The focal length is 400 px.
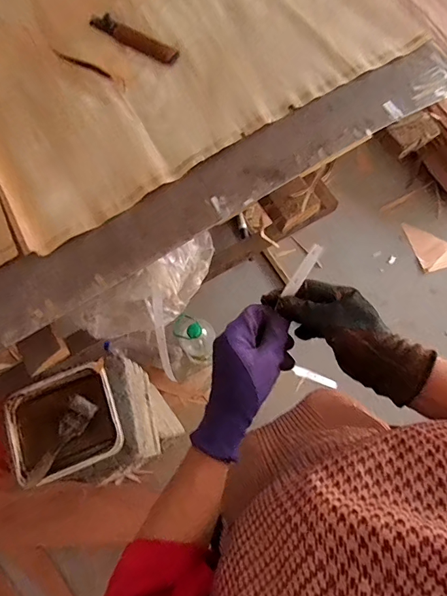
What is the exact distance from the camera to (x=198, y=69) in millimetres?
573

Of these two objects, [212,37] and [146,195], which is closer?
[146,195]

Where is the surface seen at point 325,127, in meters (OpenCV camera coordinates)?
(0.137, -0.230, 0.533)

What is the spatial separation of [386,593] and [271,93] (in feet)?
1.842

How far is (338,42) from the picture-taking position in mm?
581

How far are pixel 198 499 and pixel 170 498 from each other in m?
0.023

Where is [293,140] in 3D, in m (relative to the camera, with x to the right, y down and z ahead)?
(0.094, -0.210, 0.530)

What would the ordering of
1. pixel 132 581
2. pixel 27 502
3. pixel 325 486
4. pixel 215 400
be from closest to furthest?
pixel 325 486
pixel 132 581
pixel 215 400
pixel 27 502

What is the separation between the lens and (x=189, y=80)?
0.566 metres

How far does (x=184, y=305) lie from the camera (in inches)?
23.93

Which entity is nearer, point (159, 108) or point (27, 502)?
point (159, 108)

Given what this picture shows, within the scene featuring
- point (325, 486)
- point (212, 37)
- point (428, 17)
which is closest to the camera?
point (325, 486)

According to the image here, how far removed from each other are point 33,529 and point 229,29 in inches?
53.55

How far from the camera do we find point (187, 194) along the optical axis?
52.0 cm

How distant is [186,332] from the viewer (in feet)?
3.495

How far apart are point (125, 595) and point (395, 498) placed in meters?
0.203

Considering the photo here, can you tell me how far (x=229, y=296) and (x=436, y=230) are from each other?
802mm

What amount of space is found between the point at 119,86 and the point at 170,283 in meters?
0.296

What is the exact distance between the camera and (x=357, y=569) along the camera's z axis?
185 millimetres

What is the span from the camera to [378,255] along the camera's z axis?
1430 millimetres

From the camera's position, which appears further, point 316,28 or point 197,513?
point 316,28

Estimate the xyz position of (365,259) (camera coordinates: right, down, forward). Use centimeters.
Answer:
(51.1, -14.0, 142.5)

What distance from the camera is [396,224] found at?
147.3 centimetres
